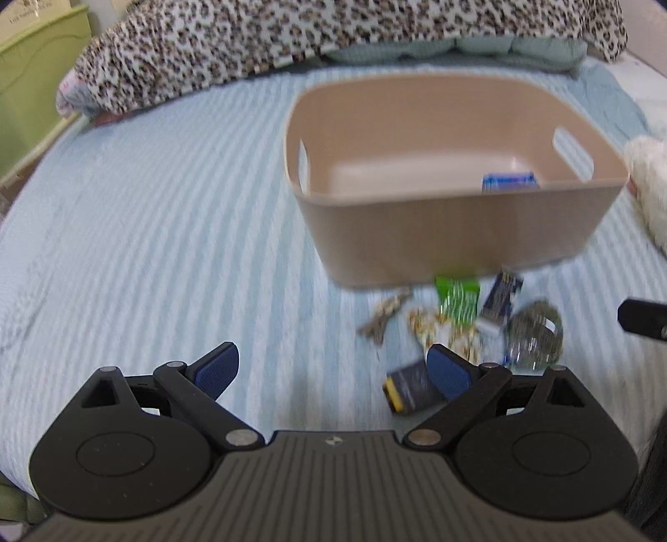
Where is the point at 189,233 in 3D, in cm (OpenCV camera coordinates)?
(-16.9, -4.3, 33.3)

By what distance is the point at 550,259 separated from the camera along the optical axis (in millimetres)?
243

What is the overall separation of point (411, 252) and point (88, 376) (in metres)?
0.347

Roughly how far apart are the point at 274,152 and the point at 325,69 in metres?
0.306

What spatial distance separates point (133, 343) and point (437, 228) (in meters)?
0.297

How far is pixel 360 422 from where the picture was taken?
0.208 metres

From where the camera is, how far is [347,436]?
0.200 ft

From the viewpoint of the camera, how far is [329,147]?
0.343 meters

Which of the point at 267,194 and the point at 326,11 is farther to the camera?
the point at 326,11

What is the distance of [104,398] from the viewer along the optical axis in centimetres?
7.1

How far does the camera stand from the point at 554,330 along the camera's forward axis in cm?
19.7

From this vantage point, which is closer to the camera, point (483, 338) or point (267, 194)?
point (483, 338)

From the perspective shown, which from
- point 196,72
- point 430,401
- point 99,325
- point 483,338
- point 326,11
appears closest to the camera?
point 430,401

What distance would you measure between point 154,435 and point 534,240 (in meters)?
0.264

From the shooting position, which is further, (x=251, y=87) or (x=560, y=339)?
(x=251, y=87)

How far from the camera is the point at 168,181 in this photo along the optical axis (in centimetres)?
40.0

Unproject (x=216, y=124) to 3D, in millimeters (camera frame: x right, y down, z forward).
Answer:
(-211, -261, 484)

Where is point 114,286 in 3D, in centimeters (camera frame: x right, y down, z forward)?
(-26.3, 1.9, 30.5)

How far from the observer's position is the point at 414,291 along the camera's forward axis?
10.35 inches

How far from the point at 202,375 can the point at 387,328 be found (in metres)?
0.172

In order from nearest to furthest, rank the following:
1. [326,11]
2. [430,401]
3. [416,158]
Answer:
[430,401] → [416,158] → [326,11]

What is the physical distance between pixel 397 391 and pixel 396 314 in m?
0.076

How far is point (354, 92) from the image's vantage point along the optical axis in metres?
0.297
